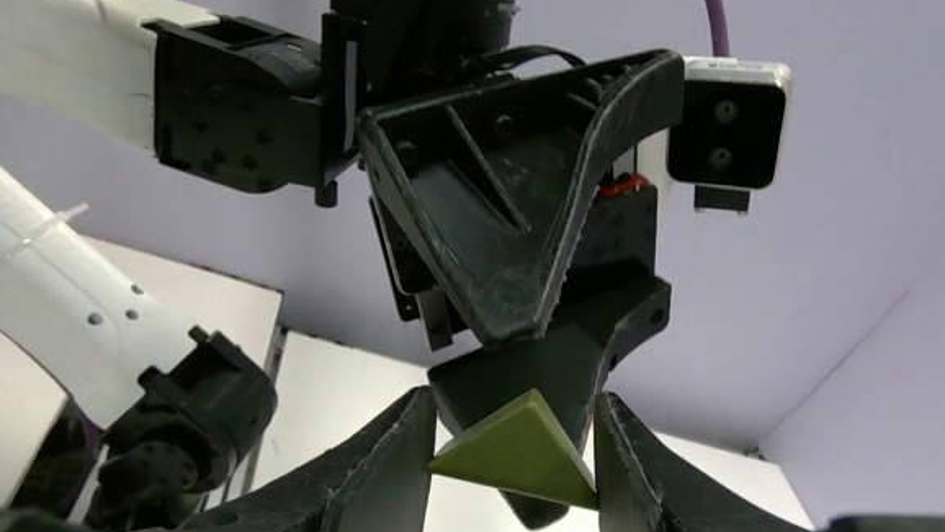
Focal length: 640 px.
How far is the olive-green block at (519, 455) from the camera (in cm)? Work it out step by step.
True size ≈ 2.4 cm
Endpoints: (511, 493), (535, 390)
Apparent size = √((535 - 511)² + (493 - 390)²) = 106 px
Depth = focal length × true size / apparent size = 640 × 2.4 / 106 = 14.5 cm
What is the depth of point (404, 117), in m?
0.175
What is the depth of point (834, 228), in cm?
76.8
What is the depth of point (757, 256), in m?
0.775
